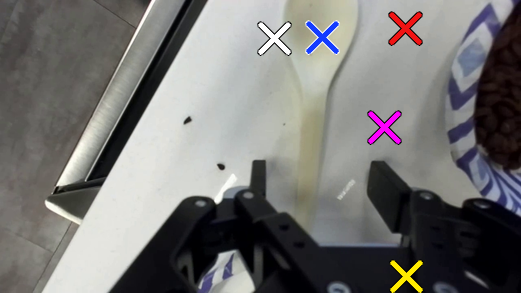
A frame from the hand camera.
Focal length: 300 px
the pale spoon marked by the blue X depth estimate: 15.4 centimetres.
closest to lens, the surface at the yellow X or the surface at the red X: The surface at the yellow X.
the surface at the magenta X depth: 16.8 centimetres.
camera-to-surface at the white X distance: 15.4 centimetres.
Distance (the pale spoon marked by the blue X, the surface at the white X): 2.4 centimetres.
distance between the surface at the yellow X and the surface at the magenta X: 10.1 centimetres.
